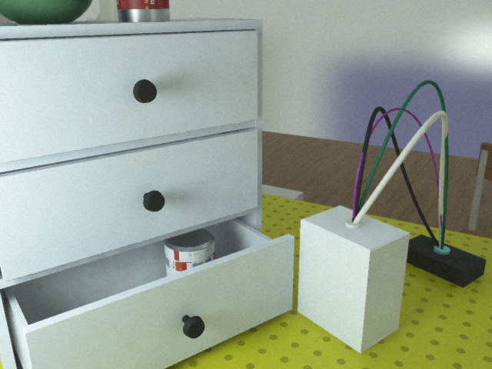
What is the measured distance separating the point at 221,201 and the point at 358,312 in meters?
0.245

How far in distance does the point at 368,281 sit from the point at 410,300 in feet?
0.658

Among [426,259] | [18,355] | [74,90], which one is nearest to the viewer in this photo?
[74,90]

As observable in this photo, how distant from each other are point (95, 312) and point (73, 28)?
1.028 ft

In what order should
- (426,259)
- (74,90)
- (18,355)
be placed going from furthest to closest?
(426,259) → (18,355) → (74,90)

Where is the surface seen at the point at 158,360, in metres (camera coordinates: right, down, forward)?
(-0.109, 0.220, 0.595)

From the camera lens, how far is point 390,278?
0.639 m

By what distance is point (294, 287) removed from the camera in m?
0.803

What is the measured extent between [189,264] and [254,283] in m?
0.098

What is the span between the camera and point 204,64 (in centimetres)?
61.6

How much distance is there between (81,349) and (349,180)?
12.093 ft

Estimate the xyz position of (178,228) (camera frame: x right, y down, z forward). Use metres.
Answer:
(-0.094, 0.062, 0.664)

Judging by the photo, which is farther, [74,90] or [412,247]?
[412,247]

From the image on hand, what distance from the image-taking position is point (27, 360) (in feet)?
1.784

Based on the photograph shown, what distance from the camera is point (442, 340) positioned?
67.1 centimetres

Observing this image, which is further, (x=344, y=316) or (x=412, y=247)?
(x=412, y=247)

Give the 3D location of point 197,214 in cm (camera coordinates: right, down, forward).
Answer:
(-6.9, 4.2, 67.5)

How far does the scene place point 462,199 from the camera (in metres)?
3.623

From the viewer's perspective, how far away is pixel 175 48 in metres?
0.586

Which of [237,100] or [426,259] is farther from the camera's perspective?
[426,259]

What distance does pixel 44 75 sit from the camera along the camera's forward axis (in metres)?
0.506

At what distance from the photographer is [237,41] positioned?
0.635 meters

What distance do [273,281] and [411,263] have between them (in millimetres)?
323
